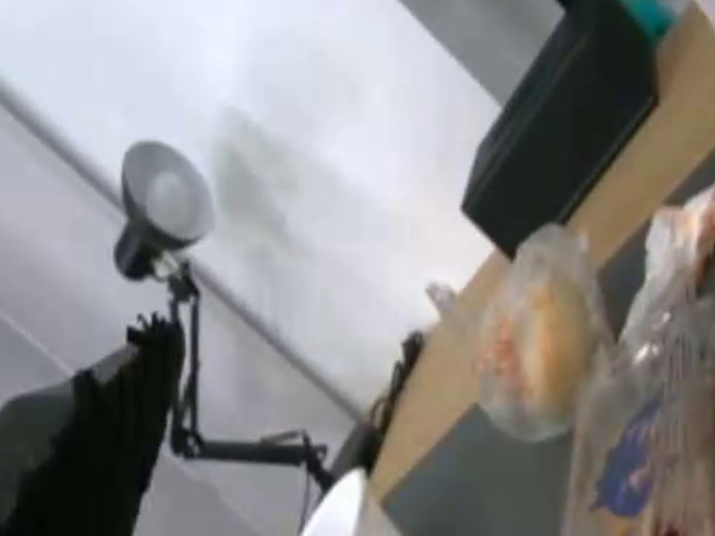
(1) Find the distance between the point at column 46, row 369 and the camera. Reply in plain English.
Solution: It's 138.3 cm away.
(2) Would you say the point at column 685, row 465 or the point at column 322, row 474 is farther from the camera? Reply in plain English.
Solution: The point at column 322, row 474 is more distant.
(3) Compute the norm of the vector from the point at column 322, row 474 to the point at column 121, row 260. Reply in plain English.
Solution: 37.9 cm or so.
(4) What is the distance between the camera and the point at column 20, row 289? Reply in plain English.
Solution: Maybe 136.3 cm.
